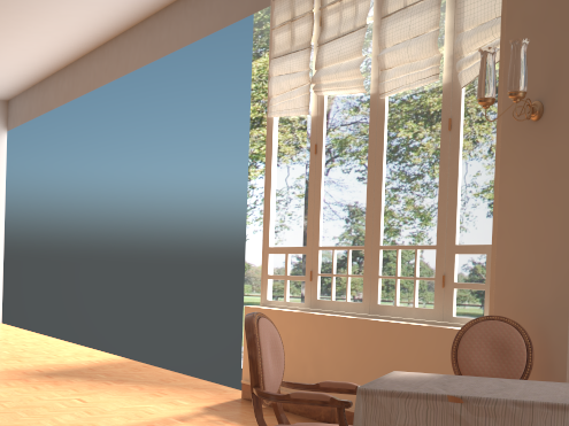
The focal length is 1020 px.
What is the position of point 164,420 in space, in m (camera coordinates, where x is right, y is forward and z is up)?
(-0.86, 7.24, -1.50)

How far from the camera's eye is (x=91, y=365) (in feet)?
36.0

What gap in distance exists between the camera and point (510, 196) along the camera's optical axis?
541cm

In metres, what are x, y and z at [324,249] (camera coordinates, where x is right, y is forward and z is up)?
(0.31, 7.95, -0.29)

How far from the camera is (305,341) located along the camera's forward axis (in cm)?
783

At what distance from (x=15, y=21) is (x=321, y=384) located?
882cm

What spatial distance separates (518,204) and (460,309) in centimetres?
132

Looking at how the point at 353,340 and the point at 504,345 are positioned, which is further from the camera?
the point at 353,340

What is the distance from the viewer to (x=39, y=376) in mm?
9732

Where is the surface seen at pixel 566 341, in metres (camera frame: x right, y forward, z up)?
(1.33, 4.99, -0.62)

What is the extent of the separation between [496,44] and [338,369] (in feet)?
8.31

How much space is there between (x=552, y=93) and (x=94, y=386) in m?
5.38

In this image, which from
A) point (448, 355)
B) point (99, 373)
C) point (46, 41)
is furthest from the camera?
point (46, 41)

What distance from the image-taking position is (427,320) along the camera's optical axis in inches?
267

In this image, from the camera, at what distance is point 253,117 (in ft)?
49.8

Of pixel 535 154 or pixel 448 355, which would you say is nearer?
pixel 535 154

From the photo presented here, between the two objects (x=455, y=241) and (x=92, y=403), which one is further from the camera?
(x=92, y=403)

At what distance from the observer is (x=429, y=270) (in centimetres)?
680

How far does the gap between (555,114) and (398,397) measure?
6.38 ft

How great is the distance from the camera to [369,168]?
24.5 ft

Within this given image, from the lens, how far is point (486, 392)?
3966mm

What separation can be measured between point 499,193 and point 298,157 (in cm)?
313

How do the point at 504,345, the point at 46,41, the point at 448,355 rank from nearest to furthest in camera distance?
1. the point at 504,345
2. the point at 448,355
3. the point at 46,41
